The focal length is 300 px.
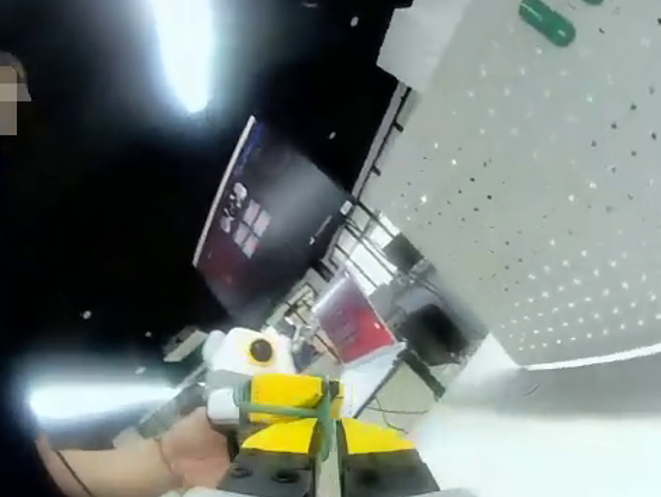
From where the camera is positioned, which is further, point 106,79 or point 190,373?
point 190,373

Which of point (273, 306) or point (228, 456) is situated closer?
point (228, 456)

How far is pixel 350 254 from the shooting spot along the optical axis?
649.6 centimetres

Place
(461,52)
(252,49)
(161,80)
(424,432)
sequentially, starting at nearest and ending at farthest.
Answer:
(461,52) → (424,432) → (161,80) → (252,49)

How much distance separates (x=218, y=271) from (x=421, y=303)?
2306mm

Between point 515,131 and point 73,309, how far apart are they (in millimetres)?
3644

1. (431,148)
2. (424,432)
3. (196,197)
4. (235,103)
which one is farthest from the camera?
(196,197)

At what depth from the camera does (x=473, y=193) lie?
0.292 m

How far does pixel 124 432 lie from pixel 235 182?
5.851 metres

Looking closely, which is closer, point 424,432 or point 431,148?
point 431,148

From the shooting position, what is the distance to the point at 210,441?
203 mm

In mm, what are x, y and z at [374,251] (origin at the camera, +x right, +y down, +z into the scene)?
(892, 51, 5967)

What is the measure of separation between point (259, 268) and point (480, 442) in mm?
685

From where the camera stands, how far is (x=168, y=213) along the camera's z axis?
2.590 metres

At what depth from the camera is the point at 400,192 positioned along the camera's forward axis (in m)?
0.385

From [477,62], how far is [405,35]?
9.734 feet

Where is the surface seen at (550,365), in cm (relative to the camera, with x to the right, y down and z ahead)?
(32.7, 16.1, 32.5)

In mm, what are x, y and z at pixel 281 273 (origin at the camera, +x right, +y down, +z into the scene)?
(-128, 66, 778)

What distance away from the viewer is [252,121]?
2.255 ft

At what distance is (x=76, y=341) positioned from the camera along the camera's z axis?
258.2 centimetres

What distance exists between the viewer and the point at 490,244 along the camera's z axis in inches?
12.32

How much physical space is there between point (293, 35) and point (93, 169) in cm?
182.1

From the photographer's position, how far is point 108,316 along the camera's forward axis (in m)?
2.859
